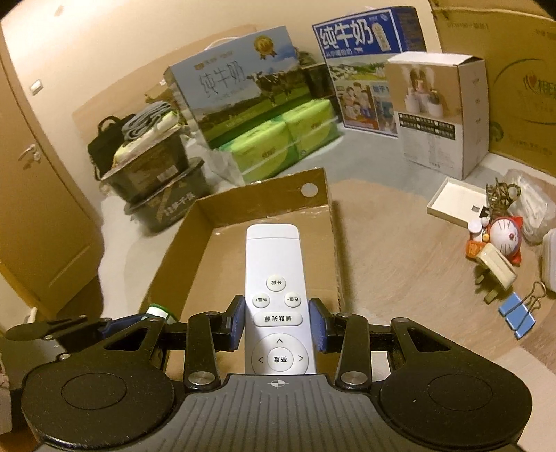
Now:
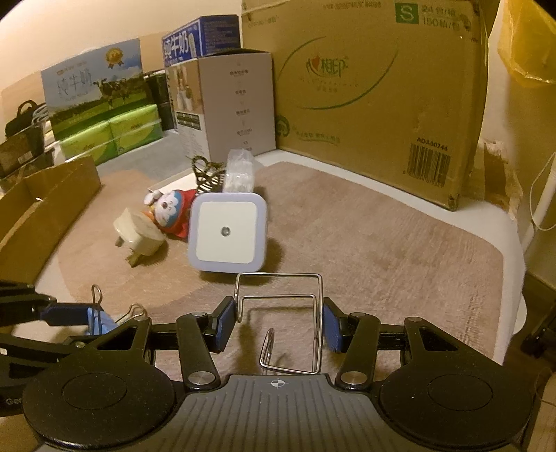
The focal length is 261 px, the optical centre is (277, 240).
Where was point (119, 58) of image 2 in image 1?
[269, 48]
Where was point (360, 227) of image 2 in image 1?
out of view
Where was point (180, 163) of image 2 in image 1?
[416, 172]
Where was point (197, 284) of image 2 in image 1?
[549, 304]
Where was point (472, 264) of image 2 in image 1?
out of view
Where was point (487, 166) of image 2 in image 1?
out of view
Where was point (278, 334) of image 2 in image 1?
out of view
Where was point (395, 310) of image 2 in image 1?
out of view
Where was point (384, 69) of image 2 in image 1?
out of view
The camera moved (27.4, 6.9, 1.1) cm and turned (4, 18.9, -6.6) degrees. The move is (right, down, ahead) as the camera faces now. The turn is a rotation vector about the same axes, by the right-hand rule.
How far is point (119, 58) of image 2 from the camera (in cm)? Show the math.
Same point in image 1: (269, 48)
Lens distortion: too large to triangulate
Estimated depth ≈ 43.2 cm
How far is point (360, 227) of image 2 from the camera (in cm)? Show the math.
Same point in image 1: out of view, so can't triangulate
Estimated depth ≈ 26.0 cm
